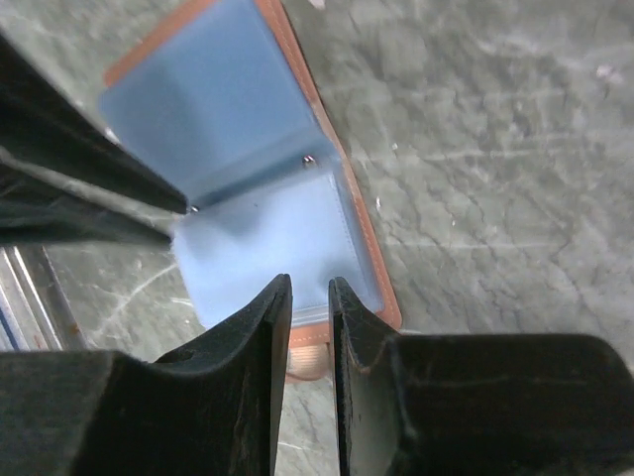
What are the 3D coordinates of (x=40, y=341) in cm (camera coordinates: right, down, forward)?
(-22.6, 8.4, 30.6)

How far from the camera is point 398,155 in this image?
0.501ft

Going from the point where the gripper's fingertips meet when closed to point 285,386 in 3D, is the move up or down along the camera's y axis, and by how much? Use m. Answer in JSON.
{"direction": "down", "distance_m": 0.063}

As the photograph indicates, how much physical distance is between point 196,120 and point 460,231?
4.63 inches

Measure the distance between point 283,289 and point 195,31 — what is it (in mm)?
103

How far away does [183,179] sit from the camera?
18.3 cm

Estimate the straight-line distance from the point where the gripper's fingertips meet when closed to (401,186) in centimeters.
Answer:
5.0

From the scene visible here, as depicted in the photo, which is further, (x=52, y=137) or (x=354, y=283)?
(x=354, y=283)

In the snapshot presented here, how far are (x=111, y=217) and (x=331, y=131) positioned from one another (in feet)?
0.294

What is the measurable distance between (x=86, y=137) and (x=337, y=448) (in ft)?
0.588

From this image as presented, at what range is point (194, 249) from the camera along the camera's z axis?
7.59 inches

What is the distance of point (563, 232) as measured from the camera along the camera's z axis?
134 mm

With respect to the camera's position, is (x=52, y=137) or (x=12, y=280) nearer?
(x=52, y=137)

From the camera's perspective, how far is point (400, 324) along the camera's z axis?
16.7cm

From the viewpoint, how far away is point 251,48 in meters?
0.143

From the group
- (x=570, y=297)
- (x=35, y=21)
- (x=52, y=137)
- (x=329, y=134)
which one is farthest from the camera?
(x=35, y=21)

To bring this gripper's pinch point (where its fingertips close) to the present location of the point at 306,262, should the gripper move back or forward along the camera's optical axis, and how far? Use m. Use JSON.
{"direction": "forward", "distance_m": 0.020}

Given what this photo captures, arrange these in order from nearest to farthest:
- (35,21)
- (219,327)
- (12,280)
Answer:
(219,327) → (35,21) → (12,280)

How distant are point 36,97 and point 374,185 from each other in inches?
4.61

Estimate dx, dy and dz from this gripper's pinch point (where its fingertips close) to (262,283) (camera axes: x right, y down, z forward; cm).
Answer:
(-2.6, 0.5, 3.0)

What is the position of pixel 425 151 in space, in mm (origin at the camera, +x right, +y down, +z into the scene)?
(38, -32, 148)

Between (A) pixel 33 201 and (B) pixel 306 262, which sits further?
(B) pixel 306 262

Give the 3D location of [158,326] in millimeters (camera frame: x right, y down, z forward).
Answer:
(-102, 56, 239)

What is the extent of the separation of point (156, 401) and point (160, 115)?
0.158 metres

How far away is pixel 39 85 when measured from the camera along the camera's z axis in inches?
4.55

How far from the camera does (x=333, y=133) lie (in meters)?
0.163

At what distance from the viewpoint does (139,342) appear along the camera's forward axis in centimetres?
25.1
